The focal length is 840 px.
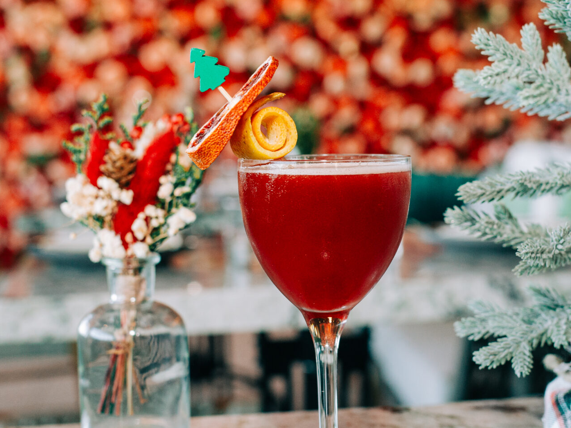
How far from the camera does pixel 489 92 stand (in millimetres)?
627

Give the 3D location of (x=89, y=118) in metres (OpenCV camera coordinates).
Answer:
(-0.17, -0.08, 0.74)

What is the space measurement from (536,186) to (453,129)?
4.05 metres

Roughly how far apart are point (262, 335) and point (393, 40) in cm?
283

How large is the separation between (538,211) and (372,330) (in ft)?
2.13

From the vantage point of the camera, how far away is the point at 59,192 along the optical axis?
136 inches

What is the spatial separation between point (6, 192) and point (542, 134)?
9.36ft

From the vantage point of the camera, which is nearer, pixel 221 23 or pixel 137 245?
pixel 137 245

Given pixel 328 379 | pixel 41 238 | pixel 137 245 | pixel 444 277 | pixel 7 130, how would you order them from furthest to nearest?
pixel 7 130 > pixel 41 238 > pixel 444 277 > pixel 137 245 > pixel 328 379

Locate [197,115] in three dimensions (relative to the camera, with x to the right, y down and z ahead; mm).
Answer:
(-442, -501, 4315)

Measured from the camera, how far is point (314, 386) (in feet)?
6.06

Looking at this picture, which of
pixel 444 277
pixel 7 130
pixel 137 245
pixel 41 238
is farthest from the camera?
pixel 7 130

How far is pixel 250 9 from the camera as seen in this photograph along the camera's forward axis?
4.38m

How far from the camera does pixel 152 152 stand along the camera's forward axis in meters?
0.72

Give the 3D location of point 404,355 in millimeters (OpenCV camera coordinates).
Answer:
(294, 350, 2061)

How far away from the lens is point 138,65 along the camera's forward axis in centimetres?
438

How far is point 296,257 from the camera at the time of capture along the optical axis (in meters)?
0.57

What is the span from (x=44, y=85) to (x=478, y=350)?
4.03 metres

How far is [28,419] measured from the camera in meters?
1.46

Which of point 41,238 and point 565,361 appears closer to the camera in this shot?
point 565,361

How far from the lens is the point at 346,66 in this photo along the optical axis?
450cm

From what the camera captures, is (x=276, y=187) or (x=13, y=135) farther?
(x=13, y=135)

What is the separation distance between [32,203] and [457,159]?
7.40ft
